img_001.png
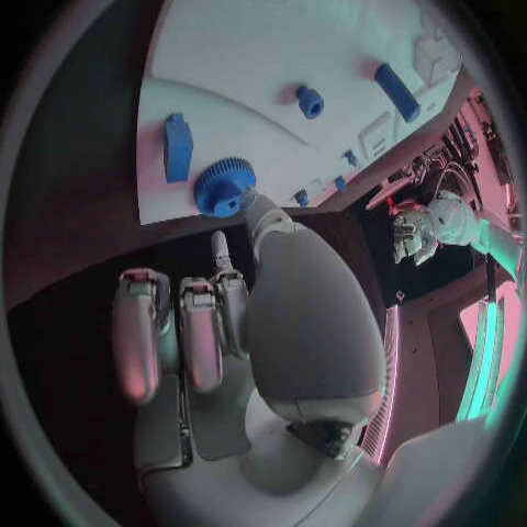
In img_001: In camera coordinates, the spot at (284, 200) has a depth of 0.238 m.
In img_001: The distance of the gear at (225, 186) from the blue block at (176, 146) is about 0.064 m.
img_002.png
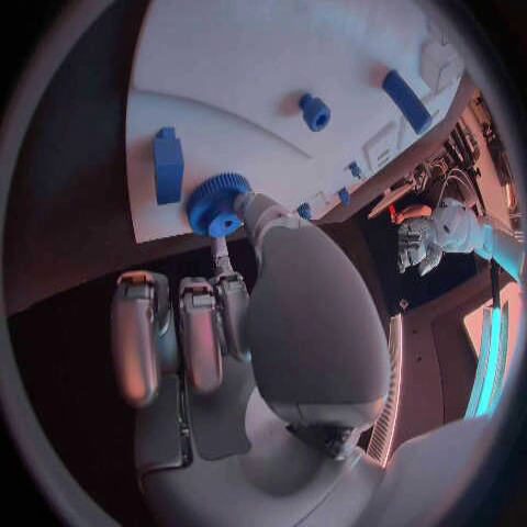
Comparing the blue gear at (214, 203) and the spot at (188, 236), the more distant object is the spot at (188, 236).
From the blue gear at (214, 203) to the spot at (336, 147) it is 0.127 m.
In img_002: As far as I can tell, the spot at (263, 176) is 0.123 m from the camera.
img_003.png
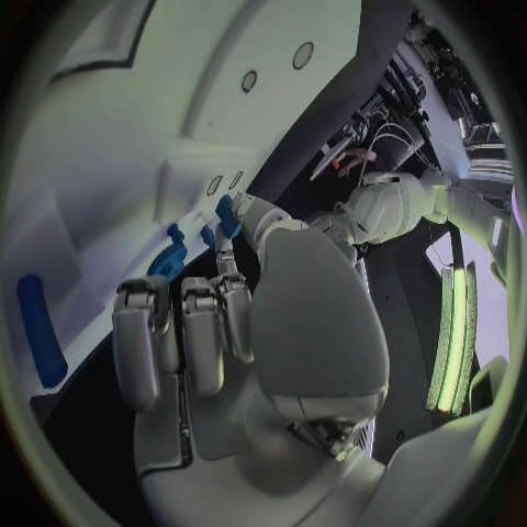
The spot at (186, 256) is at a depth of 0.249 m.
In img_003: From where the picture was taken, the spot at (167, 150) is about 0.069 m away.
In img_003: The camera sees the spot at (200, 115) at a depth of 0.062 m.
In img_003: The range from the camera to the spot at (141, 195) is 0.075 m.
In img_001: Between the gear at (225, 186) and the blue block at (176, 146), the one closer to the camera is the blue block.
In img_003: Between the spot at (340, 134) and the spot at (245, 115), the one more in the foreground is the spot at (245, 115).
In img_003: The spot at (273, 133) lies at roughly 0.146 m from the camera.
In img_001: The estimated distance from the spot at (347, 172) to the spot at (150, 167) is 0.320 m.
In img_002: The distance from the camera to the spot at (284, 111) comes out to 0.062 m.
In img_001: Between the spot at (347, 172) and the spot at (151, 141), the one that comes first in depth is the spot at (151, 141).
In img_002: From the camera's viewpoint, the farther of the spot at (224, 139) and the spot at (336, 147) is the spot at (336, 147).
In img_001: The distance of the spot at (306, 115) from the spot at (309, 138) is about 0.053 m.
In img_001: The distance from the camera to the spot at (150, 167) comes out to 0.075 m.
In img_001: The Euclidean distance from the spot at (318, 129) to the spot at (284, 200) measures 0.137 m.
